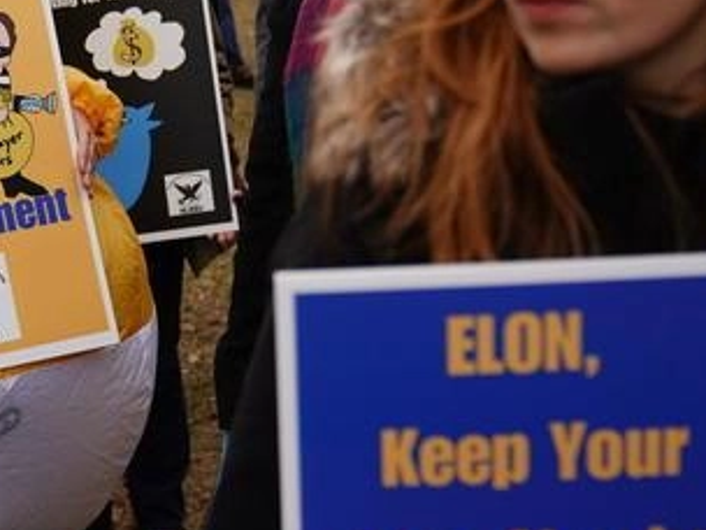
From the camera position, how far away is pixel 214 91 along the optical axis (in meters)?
4.71

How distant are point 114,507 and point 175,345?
784 mm

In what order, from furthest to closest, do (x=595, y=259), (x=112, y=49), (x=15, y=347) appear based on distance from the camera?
(x=112, y=49) > (x=15, y=347) > (x=595, y=259)

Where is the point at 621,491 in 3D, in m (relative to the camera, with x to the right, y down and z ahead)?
(0.22, 0.19, 1.58)

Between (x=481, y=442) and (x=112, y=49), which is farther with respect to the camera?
(x=112, y=49)

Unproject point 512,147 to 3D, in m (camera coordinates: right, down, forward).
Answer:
(0.14, -0.10, 1.62)

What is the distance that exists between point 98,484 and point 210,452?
2.56 m

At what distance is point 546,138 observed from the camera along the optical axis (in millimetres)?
1629

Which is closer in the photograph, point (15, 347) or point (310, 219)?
point (310, 219)

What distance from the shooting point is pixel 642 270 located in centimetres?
153

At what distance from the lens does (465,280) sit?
4.98 feet

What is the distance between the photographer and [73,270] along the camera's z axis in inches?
138

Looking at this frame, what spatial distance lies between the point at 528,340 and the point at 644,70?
1.01 ft

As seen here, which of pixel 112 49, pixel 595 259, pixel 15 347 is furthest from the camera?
pixel 112 49

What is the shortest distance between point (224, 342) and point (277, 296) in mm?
2551

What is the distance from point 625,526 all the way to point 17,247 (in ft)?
6.80

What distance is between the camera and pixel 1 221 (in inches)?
136

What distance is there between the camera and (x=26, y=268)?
346cm

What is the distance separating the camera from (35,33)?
11.5ft

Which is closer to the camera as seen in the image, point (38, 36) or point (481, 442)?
point (481, 442)

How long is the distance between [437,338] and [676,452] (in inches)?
9.0

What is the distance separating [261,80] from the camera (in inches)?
164

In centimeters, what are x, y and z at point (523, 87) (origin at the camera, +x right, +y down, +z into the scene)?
(15, -16, 166)
